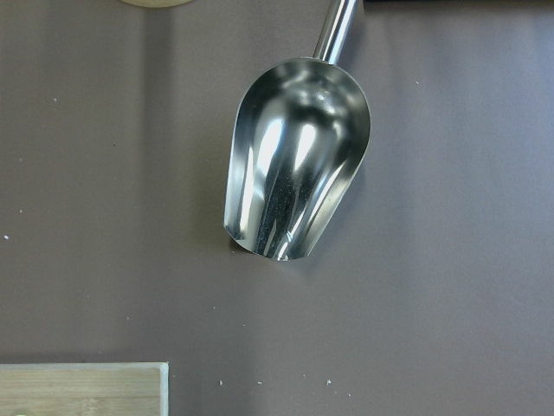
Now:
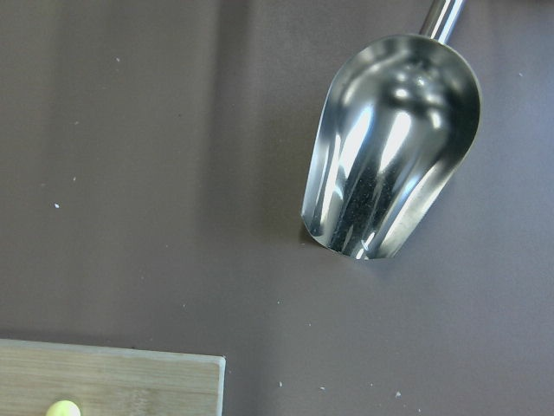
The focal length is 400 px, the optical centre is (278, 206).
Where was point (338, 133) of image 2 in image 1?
[251, 147]
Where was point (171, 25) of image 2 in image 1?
[102, 65]
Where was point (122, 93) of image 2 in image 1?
[60, 129]
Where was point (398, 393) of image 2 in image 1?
[329, 381]
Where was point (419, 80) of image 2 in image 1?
[320, 96]
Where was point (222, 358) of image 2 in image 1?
[165, 363]
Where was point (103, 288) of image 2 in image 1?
[52, 308]
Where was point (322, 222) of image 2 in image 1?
[243, 227]
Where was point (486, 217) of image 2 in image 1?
[397, 212]
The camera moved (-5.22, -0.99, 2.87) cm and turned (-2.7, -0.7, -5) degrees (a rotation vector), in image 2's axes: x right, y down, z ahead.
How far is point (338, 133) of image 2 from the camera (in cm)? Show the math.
Same point in image 1: (251, 147)
Lens distortion: small
Corrected for the turn = (251, 147) rotated by (2.7, 0.7, 5) degrees = (262, 126)
Shift in x = 262 - 338 = -76 px
Pixels from centre = 262 - 278 = -16 px
Depth = (focal length × move right - pixels from centre × move ahead) / shift = (400 × (-5.22) - (-16) × 2.87) / (-76) = (-2088 - (-45.92)) / (-76) = -2042.08 / (-76) = 26.9 cm
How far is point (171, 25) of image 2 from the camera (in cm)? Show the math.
Same point in image 1: (102, 65)
Lens distortion: small
Corrected for the turn = (102, 65) rotated by (2.7, 0.7, 5) degrees = (118, 29)
Shift in x = 118 - 171 = -53 px
Pixels from centre = 118 - 278 = -160 px
Depth = (focal length × move right - pixels from centre × move ahead) / shift = (400 × (-5.22) - (-160) × 2.87) / (-53) = (-2088 - (-459.2)) / (-53) = -1628.8 / (-53) = 30.7 cm
